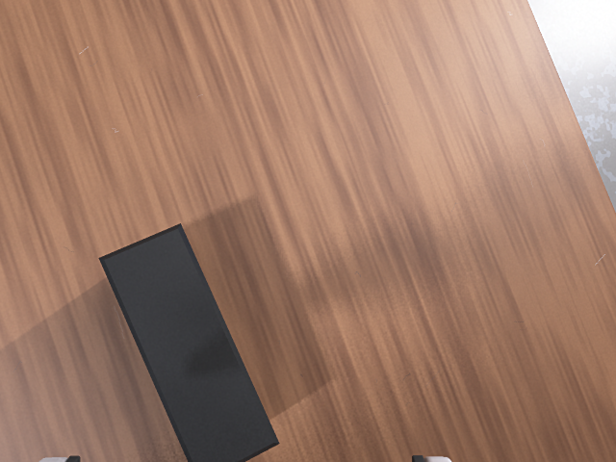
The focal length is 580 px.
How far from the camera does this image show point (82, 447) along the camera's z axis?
0.657 feet

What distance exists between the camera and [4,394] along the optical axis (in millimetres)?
199

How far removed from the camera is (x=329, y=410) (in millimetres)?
214

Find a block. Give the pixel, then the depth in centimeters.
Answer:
(189, 349), 17.2 centimeters

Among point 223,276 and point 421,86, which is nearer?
point 223,276

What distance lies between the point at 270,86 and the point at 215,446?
13.4 centimetres

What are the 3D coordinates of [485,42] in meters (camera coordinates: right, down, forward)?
(0.076, -0.080, 0.245)

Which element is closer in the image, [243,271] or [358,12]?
[243,271]

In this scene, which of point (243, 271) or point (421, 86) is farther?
point (421, 86)

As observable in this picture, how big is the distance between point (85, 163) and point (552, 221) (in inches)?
7.33

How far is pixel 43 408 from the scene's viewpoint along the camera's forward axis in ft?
0.657

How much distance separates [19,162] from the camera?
210 millimetres

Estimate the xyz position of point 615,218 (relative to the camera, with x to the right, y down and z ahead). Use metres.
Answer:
(0.130, -0.005, 0.243)

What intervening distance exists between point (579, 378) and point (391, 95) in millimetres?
137

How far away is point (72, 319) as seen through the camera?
20.5 cm

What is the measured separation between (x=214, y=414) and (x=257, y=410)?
0.042 ft

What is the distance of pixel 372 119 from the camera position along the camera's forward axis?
233 mm

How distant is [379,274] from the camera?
0.735ft
